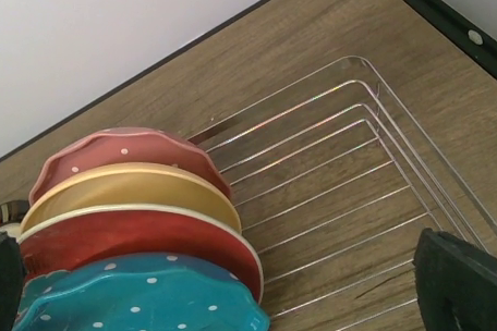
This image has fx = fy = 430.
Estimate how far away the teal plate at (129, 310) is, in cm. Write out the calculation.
Actual size: about 16.6 cm
Edge pixels: (27, 309), (261, 309)
Size in the image = 261 - 27 = 234 px
Depth = focal length * actual size / size in the image = 430 * 16.6 / 234 = 30.5 cm
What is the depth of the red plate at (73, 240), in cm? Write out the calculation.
Actual size: about 17.1 cm
Edge pixels: (21, 236), (258, 257)
Size in the image = sqrt((258 - 21)^2 + (257 - 236)^2) = 238 px
Depth = focal length * actual size / size in the image = 430 * 17.1 / 238 = 30.9 cm
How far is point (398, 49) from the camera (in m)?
0.517
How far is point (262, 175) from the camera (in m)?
0.500
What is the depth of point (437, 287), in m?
0.085
